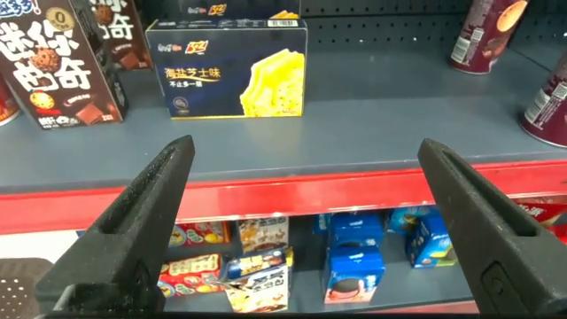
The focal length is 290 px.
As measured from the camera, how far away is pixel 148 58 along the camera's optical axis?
1.404 ft

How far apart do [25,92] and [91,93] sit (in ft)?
0.199

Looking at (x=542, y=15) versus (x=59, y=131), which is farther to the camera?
(x=542, y=15)

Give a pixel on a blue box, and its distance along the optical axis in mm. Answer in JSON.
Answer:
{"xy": [236, 68], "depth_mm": 308}

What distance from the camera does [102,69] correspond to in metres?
0.301

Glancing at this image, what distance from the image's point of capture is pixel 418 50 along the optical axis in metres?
0.506

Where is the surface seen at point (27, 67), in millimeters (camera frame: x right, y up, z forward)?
(-245, 95, 283)

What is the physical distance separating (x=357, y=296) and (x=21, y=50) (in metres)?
0.608

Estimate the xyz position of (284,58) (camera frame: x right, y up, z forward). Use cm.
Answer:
(0.0, 11.1, 30.5)

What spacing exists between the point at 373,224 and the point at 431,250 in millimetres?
148

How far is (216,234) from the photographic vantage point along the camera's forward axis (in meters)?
0.643

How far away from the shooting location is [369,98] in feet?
1.285

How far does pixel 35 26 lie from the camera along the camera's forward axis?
0.261 metres

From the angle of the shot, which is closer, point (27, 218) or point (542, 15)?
point (27, 218)

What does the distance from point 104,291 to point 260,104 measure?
0.290m

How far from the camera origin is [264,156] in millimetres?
305

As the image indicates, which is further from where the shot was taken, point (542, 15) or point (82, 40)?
point (542, 15)

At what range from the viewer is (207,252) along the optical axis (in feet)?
2.160
